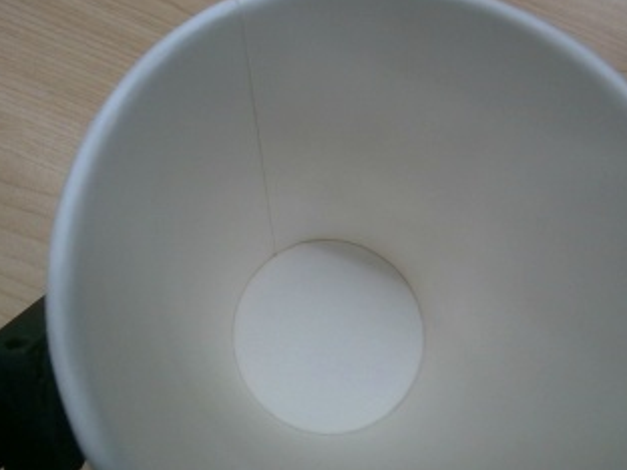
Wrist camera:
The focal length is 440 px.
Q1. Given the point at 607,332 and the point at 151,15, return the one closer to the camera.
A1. the point at 607,332

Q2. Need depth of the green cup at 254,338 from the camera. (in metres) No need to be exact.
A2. I don't see any green cup in this image.

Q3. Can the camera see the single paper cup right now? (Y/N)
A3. Y

